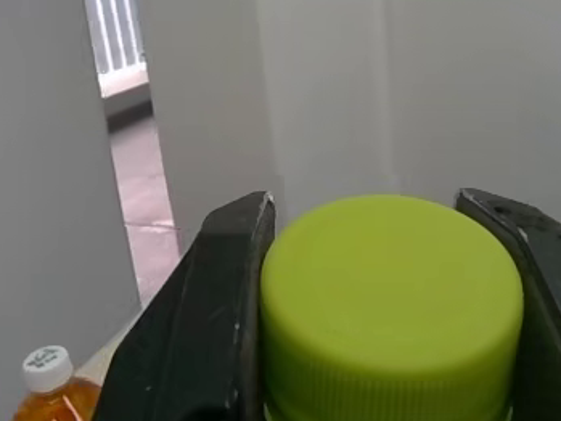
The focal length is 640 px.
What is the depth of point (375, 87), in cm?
89.2
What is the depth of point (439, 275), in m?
0.072
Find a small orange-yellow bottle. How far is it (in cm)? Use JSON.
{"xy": [55, 413], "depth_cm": 36.5}
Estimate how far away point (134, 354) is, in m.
0.061
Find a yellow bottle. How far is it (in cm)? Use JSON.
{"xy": [394, 301], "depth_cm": 6.8}
